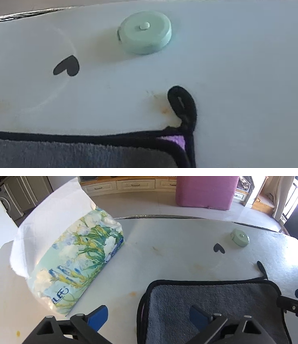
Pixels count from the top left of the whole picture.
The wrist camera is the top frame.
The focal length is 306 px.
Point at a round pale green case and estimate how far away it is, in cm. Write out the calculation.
Pixel: (146, 32)
Edges: (117, 37), (171, 28)
Size in the image = √((171 - 117)² + (37 - 28)²) = 55 px
Real size ≈ 5.2 cm
Distance from the camera = focal length × real size / size in the image = 306 × 5.2 / 55 = 28.9 cm
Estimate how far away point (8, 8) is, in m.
1.664
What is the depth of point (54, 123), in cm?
25.4
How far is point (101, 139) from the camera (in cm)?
22.9
